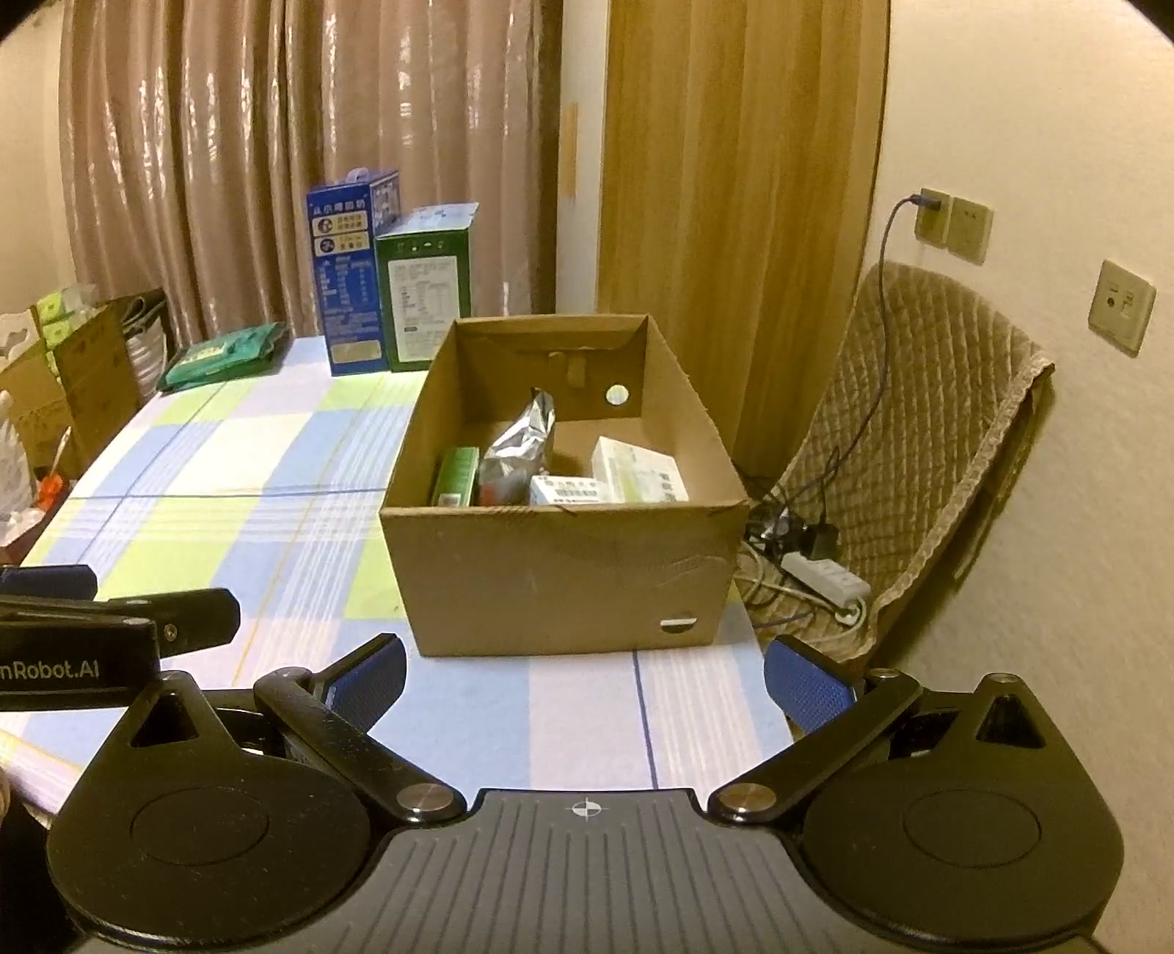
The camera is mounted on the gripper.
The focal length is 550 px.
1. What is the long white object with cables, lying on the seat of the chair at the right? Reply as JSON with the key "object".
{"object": "power strip"}
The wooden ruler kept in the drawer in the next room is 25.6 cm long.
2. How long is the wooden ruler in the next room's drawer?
25.6 cm
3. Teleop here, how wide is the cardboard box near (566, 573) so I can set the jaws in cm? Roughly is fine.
About 21 centimeters.
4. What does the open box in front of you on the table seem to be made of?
It seems to be made of brown cardboard.
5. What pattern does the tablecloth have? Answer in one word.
Plaid
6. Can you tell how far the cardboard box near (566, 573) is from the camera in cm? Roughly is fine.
About 32 centimeters.
